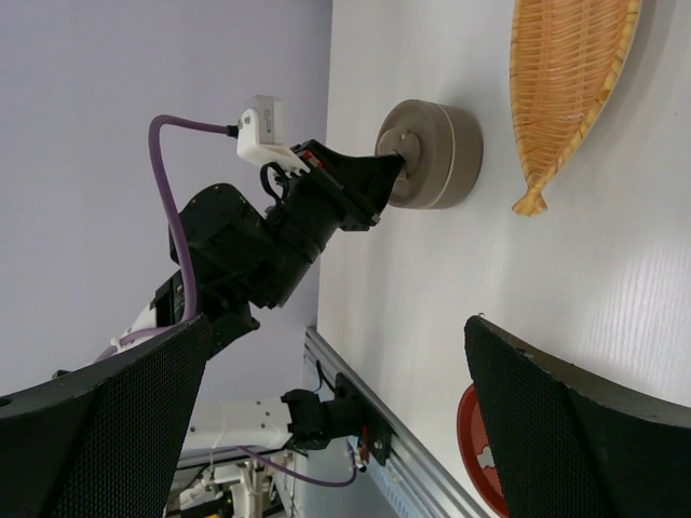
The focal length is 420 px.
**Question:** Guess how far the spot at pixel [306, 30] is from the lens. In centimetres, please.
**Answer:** Somewhere near 84.2 centimetres.

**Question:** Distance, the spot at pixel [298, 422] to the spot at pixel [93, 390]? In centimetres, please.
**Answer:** About 61.1 centimetres.

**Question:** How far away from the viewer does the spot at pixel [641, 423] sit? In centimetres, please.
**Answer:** It's about 6.2 centimetres away.

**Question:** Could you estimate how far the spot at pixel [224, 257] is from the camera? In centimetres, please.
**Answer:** Approximately 33.2 centimetres.

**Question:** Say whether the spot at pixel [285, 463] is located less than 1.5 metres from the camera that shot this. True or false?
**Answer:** true

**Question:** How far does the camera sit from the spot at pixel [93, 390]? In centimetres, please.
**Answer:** 8.1 centimetres or so.

